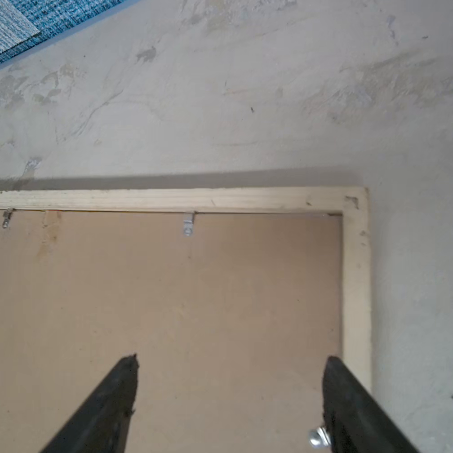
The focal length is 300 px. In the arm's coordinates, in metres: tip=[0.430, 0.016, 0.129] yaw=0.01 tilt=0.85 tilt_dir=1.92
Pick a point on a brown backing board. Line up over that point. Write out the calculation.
Brown backing board: pixel (67, 290)
Spot straight below the gripper: (287, 345)
Gap right in the picture ≈ -0.184 m
Gap up in the picture ≈ 0.037 m
Picture right, in the arm's axes = (cos(yaw), sin(yaw)) = (cos(0.01), sin(0.01)) = (1.000, 0.010)
Picture up, in the arm's axes = (-sin(yaw), cos(yaw)) = (-0.010, 1.000)
Move = gap right · picture right + gap up · picture up = -0.184 · (1.000, 0.010) + 0.037 · (-0.010, 1.000) = (-0.184, 0.035) m
Goal = tip + move = (0.430, 0.016) + (-0.184, 0.035) = (0.246, 0.051) m
Length of the move = √((-0.184)² + 0.035²) = 0.187 m
Lined up before the move (within 0.02 m)? 0.187 ≥ 0.02, so no
